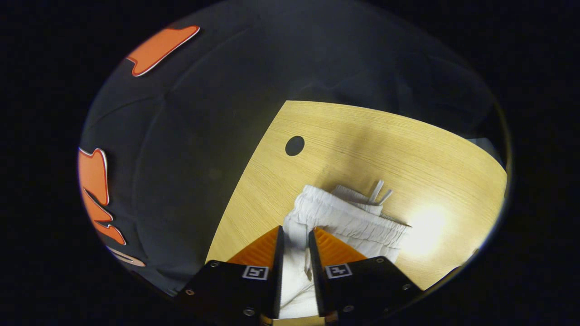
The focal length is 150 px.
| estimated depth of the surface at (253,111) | 0.371m. |
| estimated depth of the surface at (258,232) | 0.317m. |
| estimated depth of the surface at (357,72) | 0.355m. |
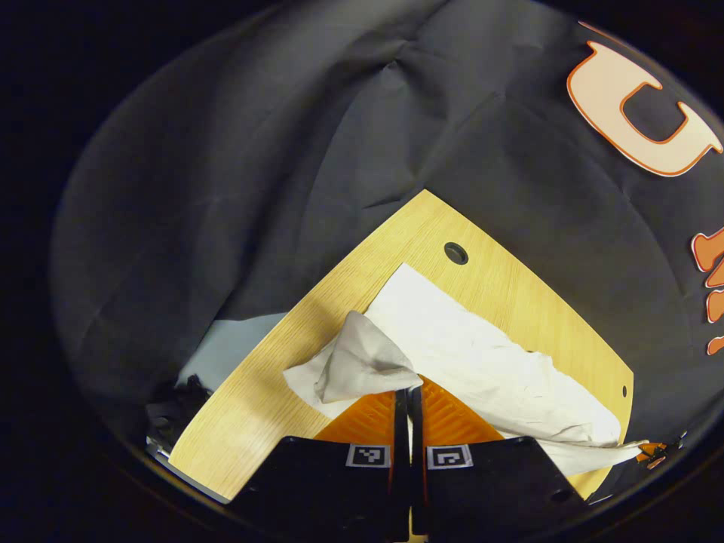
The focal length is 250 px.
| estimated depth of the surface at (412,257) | 0.372m. |
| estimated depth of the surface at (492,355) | 0.298m. |
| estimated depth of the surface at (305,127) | 0.342m. |
